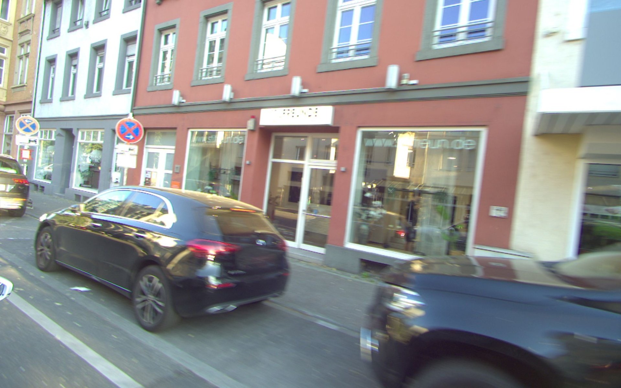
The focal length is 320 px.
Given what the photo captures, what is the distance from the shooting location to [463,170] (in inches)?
413

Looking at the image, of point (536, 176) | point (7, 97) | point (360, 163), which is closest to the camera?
point (536, 176)

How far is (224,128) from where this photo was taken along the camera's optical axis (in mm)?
9001

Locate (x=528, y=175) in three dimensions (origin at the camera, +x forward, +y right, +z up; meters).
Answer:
(5.25, 3.55, 0.44)

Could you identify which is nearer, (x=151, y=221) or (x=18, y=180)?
(x=151, y=221)

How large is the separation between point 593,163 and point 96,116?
51.1 feet

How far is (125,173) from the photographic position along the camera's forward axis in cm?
1163

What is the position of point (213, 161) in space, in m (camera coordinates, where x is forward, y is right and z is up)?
(11.12, -3.44, 1.38)

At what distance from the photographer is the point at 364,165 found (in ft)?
24.1

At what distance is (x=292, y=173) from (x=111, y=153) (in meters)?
7.06

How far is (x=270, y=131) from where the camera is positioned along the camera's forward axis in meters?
8.48

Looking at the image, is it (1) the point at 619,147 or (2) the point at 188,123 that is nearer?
(1) the point at 619,147

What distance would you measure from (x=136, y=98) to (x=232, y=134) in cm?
459

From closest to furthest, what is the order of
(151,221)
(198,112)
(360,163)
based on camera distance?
(151,221), (360,163), (198,112)

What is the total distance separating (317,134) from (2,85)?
71.0 ft

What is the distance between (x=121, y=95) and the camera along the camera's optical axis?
1201 centimetres

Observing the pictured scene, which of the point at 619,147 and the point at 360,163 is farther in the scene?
the point at 360,163

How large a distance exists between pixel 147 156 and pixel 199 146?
2.58m

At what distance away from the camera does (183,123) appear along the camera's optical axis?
32.7 ft

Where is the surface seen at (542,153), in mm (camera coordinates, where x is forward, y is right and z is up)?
(5147, 3712, 770)

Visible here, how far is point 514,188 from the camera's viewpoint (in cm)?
531

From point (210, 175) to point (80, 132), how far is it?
8.22 meters

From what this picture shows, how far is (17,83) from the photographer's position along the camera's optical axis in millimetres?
18259
